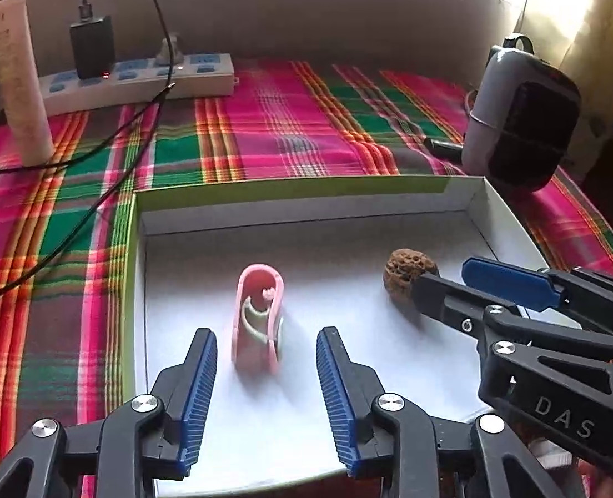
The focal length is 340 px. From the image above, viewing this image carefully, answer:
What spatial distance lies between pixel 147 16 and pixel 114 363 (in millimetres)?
449

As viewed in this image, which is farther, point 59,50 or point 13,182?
point 59,50

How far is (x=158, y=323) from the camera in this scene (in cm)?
15.4

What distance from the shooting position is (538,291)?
140 mm

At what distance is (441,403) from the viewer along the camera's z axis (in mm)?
154

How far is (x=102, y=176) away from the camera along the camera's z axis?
8.60 inches

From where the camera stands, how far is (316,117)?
0.319 metres

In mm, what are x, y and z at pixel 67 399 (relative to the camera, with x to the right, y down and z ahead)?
(-109, 71, 120)

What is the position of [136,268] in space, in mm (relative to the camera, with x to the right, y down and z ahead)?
(-81, 9, 150)

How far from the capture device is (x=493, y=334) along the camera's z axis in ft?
0.341

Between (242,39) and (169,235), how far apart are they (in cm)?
38.0

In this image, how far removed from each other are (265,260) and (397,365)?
92mm

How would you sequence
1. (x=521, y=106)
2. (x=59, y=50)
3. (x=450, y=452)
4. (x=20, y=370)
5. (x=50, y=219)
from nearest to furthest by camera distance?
(x=450, y=452)
(x=20, y=370)
(x=50, y=219)
(x=521, y=106)
(x=59, y=50)

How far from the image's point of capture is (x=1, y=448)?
9.1 cm

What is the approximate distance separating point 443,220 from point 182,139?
0.216m

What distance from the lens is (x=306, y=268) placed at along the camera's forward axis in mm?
193

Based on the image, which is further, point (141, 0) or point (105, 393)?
point (141, 0)

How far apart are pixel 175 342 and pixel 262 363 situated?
4.3 cm

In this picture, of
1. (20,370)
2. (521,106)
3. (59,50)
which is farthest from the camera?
(59,50)

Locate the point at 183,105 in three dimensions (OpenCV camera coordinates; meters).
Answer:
(-0.118, -0.142, 0.300)

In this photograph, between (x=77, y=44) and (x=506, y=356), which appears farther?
(x=77, y=44)

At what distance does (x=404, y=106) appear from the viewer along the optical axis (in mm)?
387

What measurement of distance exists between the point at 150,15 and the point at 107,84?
174 millimetres
